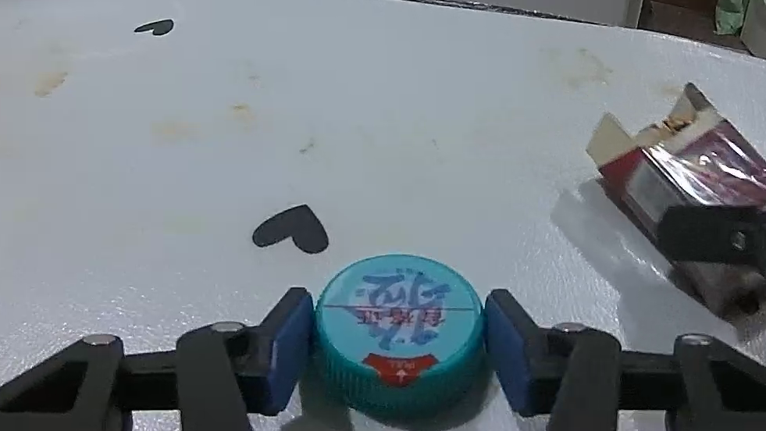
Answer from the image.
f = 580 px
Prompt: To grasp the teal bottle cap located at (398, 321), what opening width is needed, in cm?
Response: 4.1 cm

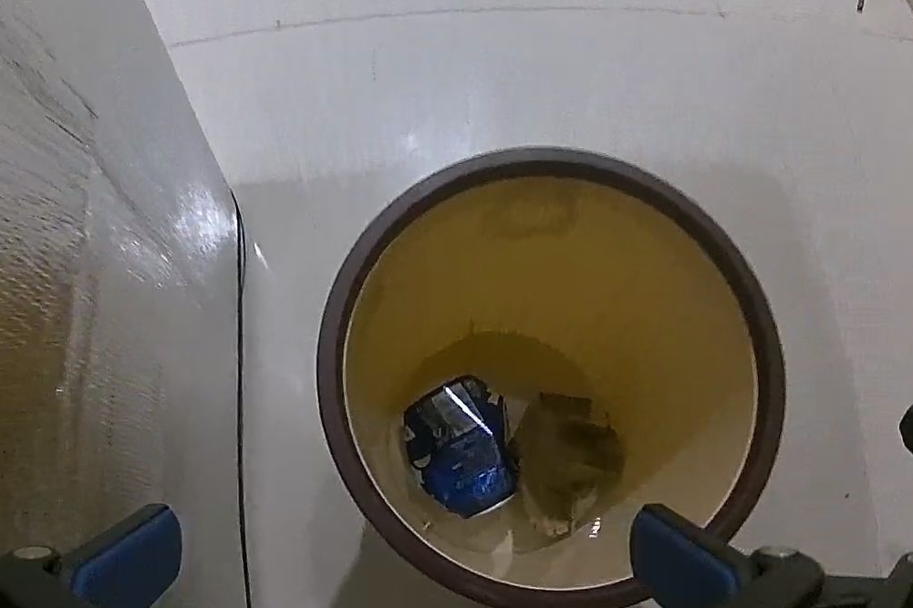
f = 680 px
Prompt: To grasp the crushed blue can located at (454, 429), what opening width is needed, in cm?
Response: 8.1 cm

